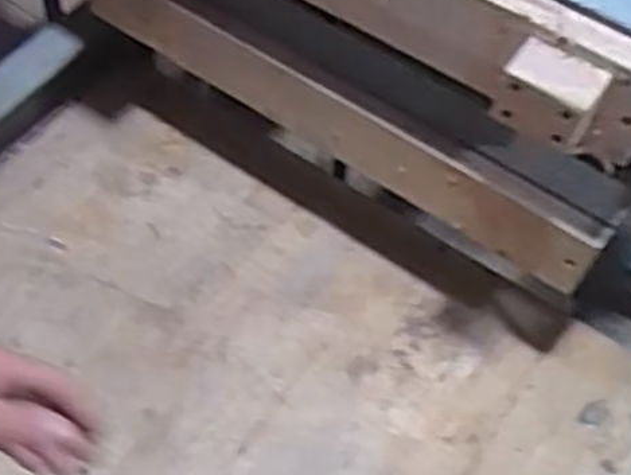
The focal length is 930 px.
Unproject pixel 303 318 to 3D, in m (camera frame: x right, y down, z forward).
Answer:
(-0.015, 0.097, 1.111)

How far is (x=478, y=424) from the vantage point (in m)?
1.060

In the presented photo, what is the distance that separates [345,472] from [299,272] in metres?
0.261

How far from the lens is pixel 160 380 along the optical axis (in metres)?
1.067

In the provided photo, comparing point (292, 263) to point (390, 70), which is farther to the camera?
point (292, 263)

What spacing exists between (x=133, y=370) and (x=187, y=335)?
0.251 feet

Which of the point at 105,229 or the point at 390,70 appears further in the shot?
the point at 105,229

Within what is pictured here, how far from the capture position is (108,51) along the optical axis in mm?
1317

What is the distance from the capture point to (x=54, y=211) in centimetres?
118.0

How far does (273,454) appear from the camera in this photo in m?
1.011

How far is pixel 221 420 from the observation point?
1.037 m

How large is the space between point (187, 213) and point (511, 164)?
0.436 meters

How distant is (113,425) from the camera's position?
1.029 meters

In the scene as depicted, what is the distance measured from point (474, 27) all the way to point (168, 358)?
1.673 ft

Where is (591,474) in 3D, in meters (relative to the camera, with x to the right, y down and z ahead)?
(0.299, 0.258, 1.021)

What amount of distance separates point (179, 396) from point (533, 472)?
1.321 ft

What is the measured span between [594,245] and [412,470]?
0.994ft

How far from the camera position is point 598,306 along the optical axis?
1.670 metres

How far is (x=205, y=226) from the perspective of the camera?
1.197 meters

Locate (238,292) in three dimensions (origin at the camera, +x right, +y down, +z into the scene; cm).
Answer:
(-9.4, 6.8, 113.3)
